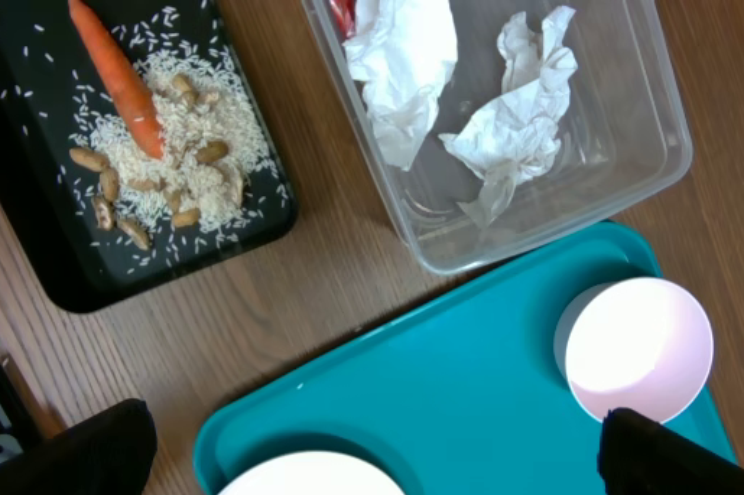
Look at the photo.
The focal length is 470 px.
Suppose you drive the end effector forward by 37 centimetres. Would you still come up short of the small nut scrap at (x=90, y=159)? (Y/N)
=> N.
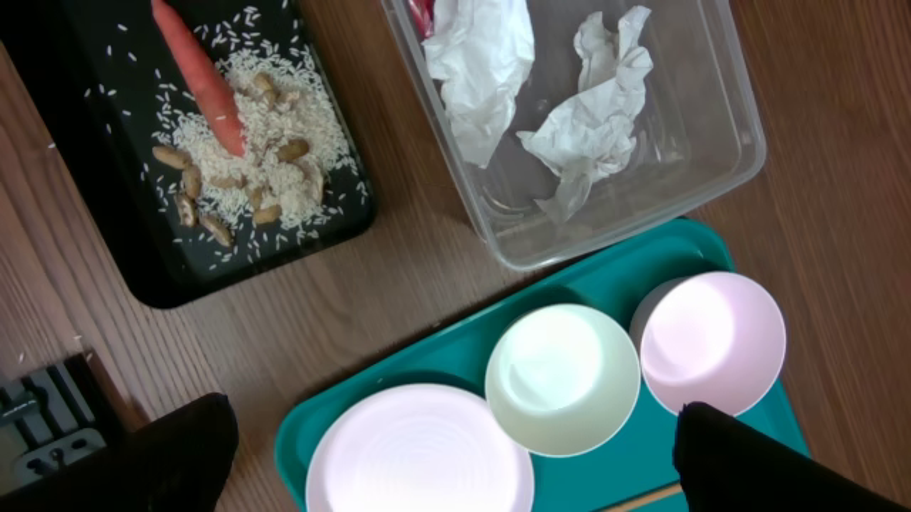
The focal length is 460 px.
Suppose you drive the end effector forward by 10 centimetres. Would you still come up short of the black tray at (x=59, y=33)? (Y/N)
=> Y.
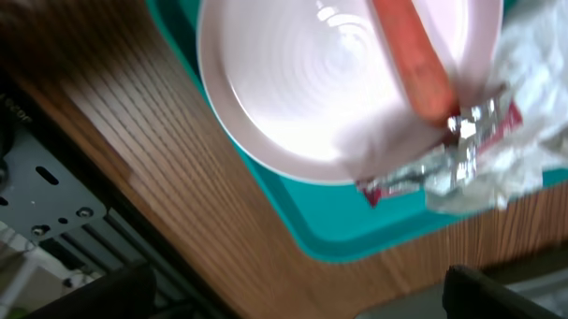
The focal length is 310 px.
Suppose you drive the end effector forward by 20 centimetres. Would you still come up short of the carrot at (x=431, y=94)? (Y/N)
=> N.
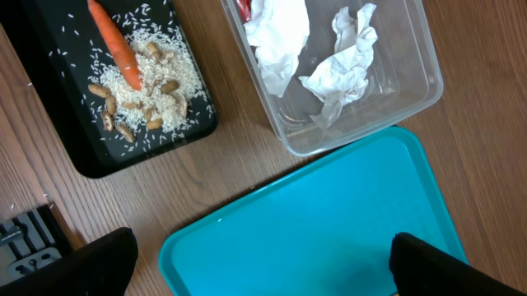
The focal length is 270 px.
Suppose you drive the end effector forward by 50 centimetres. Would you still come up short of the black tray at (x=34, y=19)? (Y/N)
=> N.
